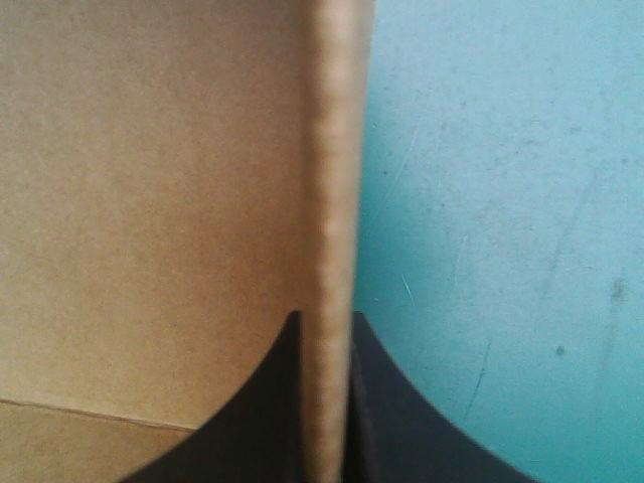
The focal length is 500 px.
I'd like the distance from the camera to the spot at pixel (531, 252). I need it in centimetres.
23.8cm
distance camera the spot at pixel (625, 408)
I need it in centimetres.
23.6cm
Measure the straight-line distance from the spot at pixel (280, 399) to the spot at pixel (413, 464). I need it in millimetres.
26mm
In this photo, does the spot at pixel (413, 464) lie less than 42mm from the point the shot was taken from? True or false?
false
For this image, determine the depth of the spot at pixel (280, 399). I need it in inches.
3.2in
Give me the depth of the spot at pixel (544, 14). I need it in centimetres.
23.4cm
